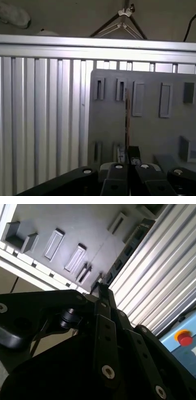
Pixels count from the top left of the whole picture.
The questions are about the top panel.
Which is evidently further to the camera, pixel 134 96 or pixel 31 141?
pixel 31 141

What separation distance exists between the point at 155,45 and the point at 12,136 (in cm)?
29.7

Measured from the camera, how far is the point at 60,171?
355mm

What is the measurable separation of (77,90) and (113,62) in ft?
0.257

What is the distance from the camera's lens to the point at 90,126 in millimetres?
338

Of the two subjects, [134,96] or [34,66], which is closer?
[134,96]

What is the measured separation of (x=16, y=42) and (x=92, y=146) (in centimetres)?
21.6

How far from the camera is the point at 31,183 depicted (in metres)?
0.358

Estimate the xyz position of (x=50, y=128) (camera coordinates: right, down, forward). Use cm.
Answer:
(-8.3, 5.4, 35.0)

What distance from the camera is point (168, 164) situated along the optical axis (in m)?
0.299

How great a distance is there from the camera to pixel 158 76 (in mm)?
324

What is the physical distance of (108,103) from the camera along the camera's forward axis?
13.09 inches

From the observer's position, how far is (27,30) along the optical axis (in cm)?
112.0

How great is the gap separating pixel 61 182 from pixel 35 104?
26.4cm

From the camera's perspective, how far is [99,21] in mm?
1084

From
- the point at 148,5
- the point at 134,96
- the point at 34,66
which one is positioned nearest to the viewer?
the point at 134,96

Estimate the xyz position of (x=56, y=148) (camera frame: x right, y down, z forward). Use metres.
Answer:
(-0.073, 0.089, 0.353)

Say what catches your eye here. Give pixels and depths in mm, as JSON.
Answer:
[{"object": "grey tray", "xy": [151, 137], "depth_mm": 334}]
